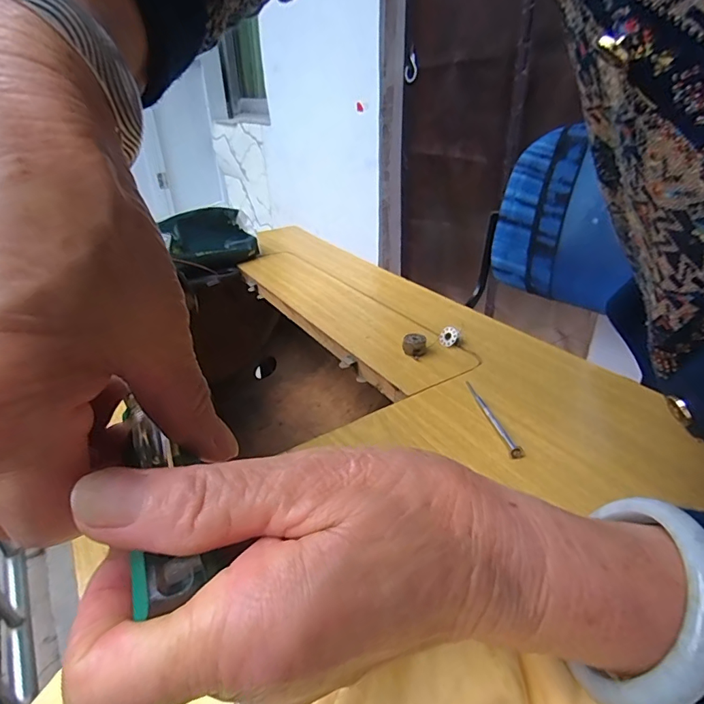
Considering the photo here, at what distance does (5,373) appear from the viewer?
0.094 metres

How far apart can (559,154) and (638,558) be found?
97.4 centimetres

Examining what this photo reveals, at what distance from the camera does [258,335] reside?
892mm

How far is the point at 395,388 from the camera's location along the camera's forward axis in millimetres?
403

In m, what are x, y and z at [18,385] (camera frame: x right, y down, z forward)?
(-0.071, 0.007, 0.095)

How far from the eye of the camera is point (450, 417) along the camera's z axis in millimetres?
354

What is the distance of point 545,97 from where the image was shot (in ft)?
3.765

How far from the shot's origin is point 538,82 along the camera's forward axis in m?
1.157

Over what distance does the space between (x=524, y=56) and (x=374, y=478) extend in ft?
4.588

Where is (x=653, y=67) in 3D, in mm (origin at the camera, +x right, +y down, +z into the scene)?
(95, -90, 142)

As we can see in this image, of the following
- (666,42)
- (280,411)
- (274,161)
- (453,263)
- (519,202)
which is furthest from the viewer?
(274,161)

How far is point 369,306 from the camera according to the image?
0.544 meters

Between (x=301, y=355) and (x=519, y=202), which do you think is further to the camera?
(x=519, y=202)

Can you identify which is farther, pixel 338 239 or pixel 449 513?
pixel 338 239

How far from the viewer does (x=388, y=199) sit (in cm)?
168.6

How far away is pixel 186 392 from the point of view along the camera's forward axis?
14.7cm

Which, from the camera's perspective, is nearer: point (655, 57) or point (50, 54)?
point (50, 54)

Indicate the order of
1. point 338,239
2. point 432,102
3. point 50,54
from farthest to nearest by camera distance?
point 338,239, point 432,102, point 50,54

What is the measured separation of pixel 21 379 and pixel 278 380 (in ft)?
2.091

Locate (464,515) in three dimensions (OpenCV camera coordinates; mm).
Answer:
(32, 46, 128)

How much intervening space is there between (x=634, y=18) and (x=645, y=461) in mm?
274

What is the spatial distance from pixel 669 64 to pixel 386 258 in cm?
165.2

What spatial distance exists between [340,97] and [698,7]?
1604 mm
